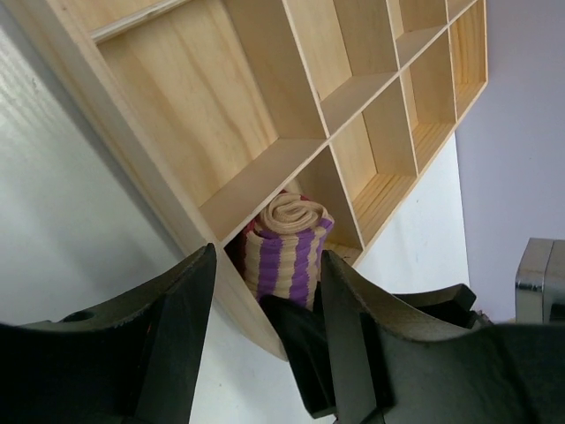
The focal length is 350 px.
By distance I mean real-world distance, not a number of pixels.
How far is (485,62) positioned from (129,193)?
0.46 metres

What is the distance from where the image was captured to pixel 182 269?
0.370 ft

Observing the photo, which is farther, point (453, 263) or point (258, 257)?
point (453, 263)

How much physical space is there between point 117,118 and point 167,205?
51 millimetres

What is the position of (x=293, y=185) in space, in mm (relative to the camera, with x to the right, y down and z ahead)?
(10, -23, 283)

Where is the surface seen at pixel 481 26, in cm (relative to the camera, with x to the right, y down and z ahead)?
(24.6, -23.1, 41.9)

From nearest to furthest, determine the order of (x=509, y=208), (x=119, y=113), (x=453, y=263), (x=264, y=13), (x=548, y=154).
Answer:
(x=119, y=113)
(x=264, y=13)
(x=548, y=154)
(x=509, y=208)
(x=453, y=263)

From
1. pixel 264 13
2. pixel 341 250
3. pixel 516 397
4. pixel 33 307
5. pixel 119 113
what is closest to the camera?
pixel 516 397

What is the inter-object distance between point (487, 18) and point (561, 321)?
1.445ft

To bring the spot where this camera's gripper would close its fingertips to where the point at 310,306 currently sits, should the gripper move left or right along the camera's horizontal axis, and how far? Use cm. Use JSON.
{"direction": "right", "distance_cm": 2.5}

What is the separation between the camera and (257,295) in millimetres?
227

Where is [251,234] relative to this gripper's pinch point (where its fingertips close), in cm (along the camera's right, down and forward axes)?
(-1.2, -0.5, 6.0)

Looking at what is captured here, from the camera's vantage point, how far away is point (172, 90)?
0.20 meters

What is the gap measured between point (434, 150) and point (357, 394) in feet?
1.13

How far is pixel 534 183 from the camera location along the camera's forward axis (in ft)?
1.69

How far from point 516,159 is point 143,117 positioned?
53.5cm

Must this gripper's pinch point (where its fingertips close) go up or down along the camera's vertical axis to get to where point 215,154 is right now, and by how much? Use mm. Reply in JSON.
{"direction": "up", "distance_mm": 58}

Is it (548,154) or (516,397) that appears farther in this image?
(548,154)

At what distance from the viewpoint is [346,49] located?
0.31m

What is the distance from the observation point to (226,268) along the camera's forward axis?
197 mm

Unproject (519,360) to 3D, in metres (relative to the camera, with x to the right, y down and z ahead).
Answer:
(0.022, 0.014, 0.032)

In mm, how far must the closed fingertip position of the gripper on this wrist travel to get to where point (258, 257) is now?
62

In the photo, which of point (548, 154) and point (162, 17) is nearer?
point (162, 17)

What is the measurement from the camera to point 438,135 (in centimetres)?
39.1

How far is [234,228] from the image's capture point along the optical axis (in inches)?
7.69

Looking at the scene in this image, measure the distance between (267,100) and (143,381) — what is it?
0.21m

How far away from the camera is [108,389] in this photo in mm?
63
